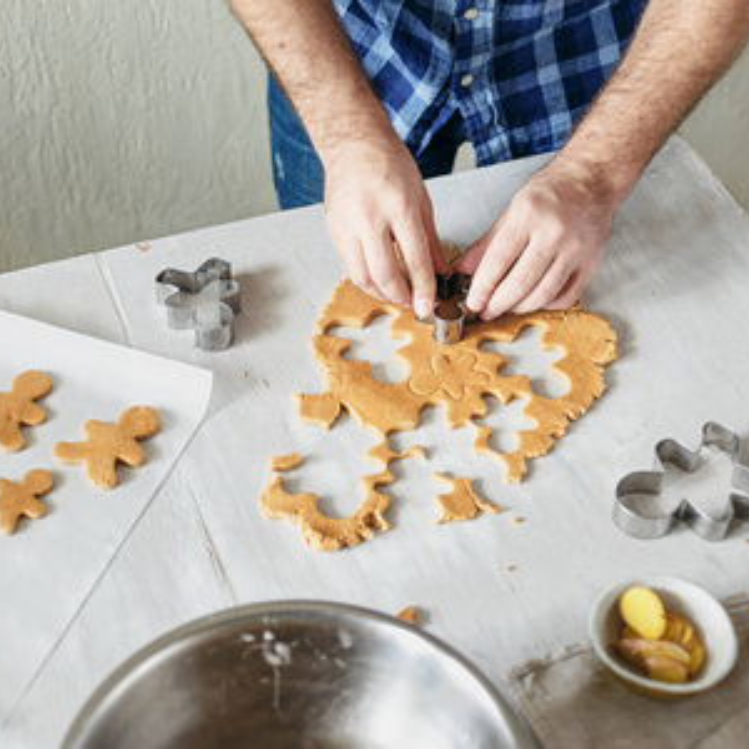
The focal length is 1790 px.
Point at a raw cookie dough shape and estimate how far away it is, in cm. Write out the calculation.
Pixel: (458, 373)
Endpoints: (320, 370), (602, 378)
Apparent span = sqrt((602 - 320)^2 + (378 - 370)^2) = 282 px
Actual span ≈ 22.9 cm
Distance = focal length * actual span / apparent span = 1790 * 22.9 / 282 = 145.4 cm
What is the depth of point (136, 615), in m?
1.28
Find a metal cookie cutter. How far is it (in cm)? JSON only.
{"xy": [695, 518], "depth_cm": 133.8}
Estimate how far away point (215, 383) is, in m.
1.45
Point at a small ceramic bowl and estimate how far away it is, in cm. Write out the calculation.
Pixel: (675, 605)
Endpoints: (590, 622), (735, 645)
Apparent span = sqrt((735 - 590)^2 + (645 - 622)^2) = 147 px
Actual span ≈ 10.3 cm
Distance = focal length * actual span / apparent span = 1790 * 10.3 / 147 = 125.4 cm
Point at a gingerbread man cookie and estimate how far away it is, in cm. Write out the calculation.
Pixel: (111, 445)
Endpoints: (61, 460), (158, 418)
Apparent span = sqrt((158 - 61)^2 + (460 - 418)^2) = 106 px
Actual span ≈ 8.3 cm
Distance = focal length * actual span / apparent span = 1790 * 8.3 / 106 = 140.2 cm
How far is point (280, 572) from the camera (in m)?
1.31
